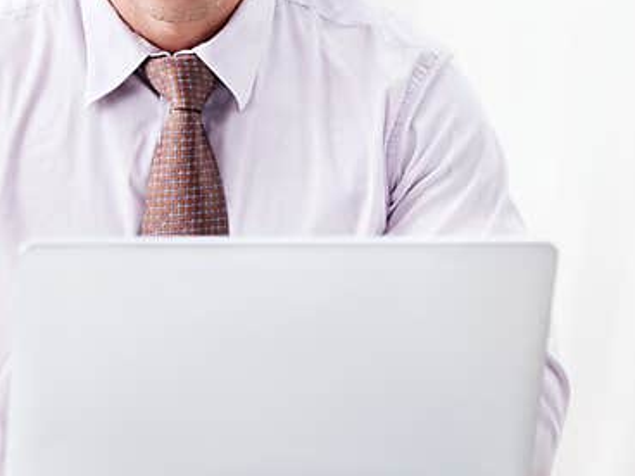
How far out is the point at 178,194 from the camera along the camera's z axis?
5.75 ft

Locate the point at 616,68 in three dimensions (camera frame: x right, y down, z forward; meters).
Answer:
(0.42, -0.24, 2.77)

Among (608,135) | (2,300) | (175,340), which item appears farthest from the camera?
(608,135)

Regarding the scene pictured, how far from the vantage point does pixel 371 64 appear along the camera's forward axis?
189 centimetres

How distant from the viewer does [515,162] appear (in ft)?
9.34

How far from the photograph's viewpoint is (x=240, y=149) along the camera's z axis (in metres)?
1.83

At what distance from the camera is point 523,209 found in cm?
286

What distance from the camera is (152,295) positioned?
3.81 feet

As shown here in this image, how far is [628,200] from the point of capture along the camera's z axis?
9.10ft

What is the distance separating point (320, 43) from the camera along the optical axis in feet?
6.22

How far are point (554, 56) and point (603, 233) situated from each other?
10.2 inches

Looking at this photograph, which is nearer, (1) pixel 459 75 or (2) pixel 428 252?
(2) pixel 428 252

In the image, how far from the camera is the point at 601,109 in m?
2.78

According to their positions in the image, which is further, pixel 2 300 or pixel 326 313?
pixel 2 300

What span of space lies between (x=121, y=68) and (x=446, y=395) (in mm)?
696

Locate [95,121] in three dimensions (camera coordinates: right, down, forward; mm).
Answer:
(-203, -106, 1820)

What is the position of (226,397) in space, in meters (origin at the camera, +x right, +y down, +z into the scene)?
(-0.05, 0.09, 1.19)

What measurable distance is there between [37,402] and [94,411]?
3 centimetres

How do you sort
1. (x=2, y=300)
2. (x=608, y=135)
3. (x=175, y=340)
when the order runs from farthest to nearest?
(x=608, y=135) > (x=2, y=300) > (x=175, y=340)

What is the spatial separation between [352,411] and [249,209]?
63 cm

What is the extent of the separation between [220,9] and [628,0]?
110cm

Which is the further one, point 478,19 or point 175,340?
point 478,19

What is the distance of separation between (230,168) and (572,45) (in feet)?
3.57
